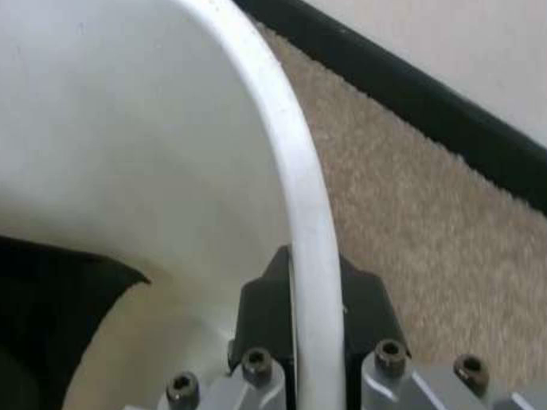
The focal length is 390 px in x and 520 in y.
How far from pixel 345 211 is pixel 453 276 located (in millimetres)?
111

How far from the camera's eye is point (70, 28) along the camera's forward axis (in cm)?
16.9

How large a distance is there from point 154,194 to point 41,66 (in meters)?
0.068

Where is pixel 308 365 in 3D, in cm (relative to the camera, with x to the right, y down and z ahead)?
(0.8, 2.9, 9.2)

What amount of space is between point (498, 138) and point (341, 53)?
181 mm

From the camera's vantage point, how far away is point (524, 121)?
359 mm

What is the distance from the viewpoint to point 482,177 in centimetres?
38.3

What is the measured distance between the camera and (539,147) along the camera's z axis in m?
0.359

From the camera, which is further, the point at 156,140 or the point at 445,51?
the point at 445,51

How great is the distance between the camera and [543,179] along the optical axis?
0.356 metres

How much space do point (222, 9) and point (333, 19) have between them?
353 mm

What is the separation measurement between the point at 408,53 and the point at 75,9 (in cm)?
33.9

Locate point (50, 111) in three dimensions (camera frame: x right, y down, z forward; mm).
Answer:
(-110, -35, 195)

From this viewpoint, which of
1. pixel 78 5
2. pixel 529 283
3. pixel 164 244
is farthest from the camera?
pixel 529 283

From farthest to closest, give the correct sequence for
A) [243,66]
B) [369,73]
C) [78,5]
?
1. [369,73]
2. [78,5]
3. [243,66]

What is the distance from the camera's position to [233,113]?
0.145m

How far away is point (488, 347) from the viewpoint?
0.322 metres

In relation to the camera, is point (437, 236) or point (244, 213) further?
point (437, 236)

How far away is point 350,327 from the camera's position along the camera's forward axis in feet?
0.320

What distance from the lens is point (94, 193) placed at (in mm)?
222

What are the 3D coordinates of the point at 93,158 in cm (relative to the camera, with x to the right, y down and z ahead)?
(-9.5, -1.8, 20.9)

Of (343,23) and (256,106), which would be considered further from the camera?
(343,23)
